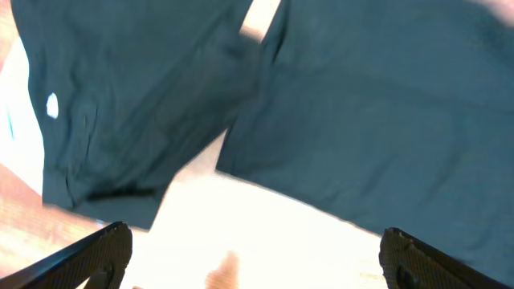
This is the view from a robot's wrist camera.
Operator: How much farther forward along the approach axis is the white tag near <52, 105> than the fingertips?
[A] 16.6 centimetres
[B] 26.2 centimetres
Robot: [B]
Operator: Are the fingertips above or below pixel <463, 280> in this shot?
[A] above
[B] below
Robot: [A]
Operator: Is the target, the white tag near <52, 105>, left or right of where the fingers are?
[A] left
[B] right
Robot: [A]
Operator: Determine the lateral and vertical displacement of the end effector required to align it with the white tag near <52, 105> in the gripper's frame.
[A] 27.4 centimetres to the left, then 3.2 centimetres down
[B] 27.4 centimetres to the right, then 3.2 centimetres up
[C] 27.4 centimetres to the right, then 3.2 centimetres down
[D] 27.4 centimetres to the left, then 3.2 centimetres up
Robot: [A]
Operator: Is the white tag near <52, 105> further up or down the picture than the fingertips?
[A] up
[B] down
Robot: [A]
